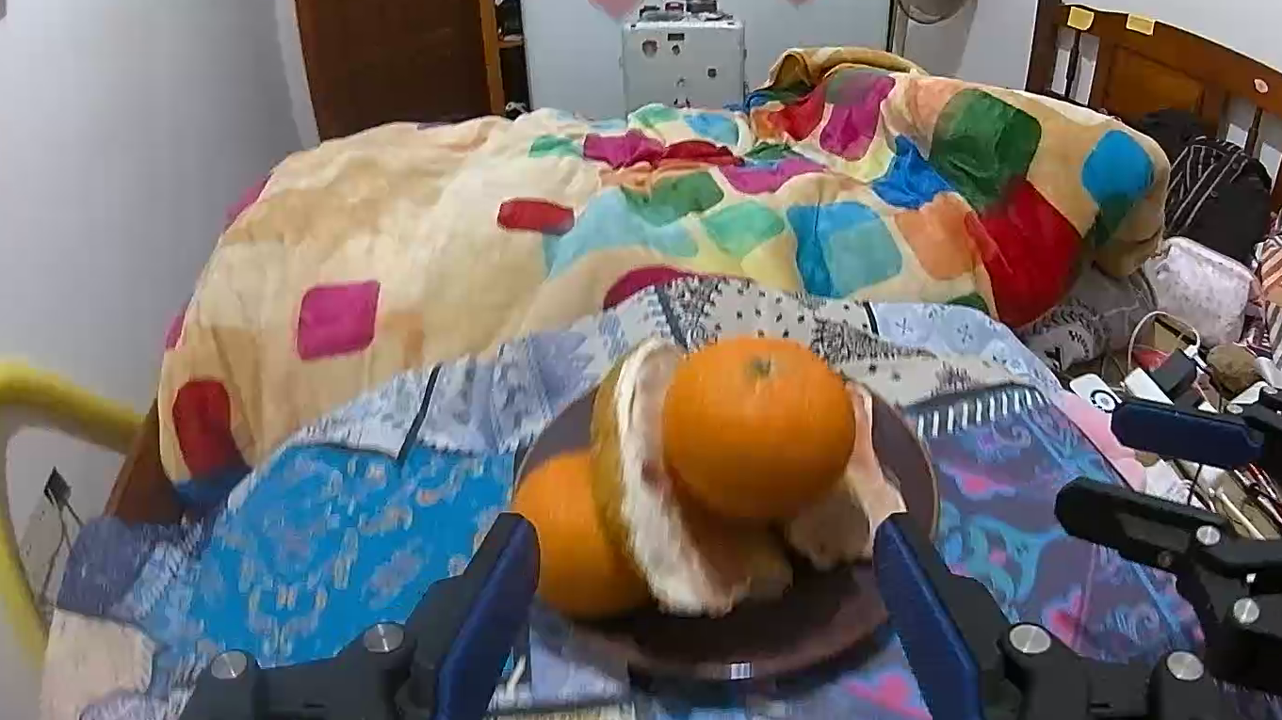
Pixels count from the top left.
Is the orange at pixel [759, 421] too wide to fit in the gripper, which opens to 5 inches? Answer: no
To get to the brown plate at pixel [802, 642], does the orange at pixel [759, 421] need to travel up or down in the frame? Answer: down
